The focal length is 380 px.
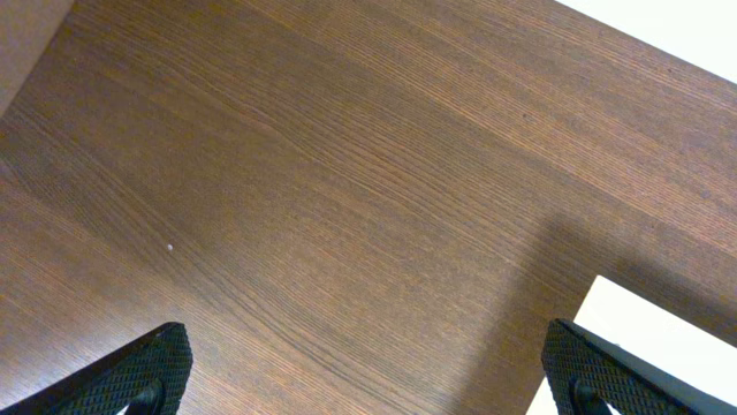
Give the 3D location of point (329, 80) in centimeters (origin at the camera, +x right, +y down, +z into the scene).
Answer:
(-4.1, -12.8, 37.3)

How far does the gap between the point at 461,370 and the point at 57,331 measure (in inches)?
15.33

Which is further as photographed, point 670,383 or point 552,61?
point 552,61

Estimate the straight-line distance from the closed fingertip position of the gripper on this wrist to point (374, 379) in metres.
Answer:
0.272

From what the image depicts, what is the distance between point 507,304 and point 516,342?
0.034 m

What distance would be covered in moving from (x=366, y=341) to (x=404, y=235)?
0.103m

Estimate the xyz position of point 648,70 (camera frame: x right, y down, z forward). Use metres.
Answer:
(0.266, -0.131, 0.353)

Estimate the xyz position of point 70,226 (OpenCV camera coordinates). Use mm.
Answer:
(-302, 18, 372)

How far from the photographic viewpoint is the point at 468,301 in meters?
0.341

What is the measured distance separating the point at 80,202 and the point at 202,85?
171mm

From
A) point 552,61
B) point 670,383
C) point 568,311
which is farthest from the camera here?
point 552,61

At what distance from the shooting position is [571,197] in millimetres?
346

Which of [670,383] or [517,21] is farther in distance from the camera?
[517,21]

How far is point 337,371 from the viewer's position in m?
0.341

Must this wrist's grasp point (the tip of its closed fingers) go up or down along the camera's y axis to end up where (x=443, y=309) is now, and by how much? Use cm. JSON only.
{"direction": "down", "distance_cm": 5.9}

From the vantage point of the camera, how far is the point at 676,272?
1.090 feet

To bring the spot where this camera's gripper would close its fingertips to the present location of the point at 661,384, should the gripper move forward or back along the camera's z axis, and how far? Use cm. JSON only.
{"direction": "back", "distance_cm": 3.4}

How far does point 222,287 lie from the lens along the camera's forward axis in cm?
35.6

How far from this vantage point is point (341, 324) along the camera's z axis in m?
0.345

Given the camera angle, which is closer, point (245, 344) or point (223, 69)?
point (245, 344)

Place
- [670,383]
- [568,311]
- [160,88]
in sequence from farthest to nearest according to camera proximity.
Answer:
[160,88], [568,311], [670,383]

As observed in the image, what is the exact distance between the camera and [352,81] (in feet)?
1.219

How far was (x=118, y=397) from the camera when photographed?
69mm

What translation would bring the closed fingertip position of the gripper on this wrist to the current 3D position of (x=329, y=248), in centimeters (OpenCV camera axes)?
(-3.7, 0.4, 25.9)

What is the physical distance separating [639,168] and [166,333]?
39.9 cm

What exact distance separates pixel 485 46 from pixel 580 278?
0.238m

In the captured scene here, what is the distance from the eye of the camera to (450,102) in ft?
1.190
